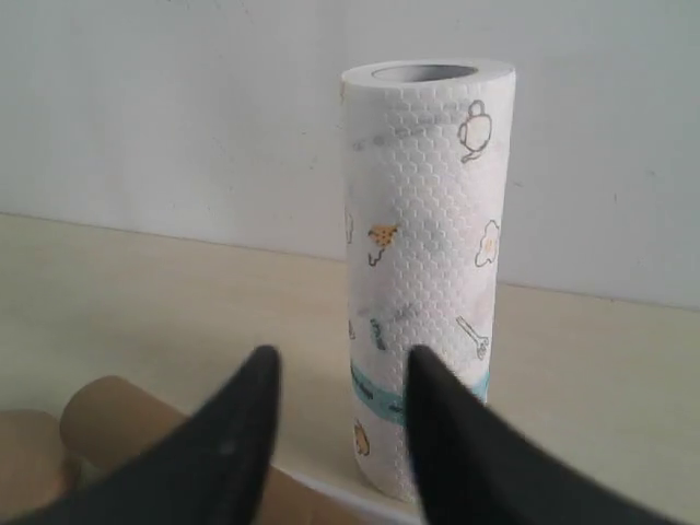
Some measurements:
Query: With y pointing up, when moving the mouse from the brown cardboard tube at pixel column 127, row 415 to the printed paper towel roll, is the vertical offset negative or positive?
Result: Positive
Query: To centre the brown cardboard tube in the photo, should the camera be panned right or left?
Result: Left
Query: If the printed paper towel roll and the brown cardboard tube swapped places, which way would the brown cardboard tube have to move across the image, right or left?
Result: Right
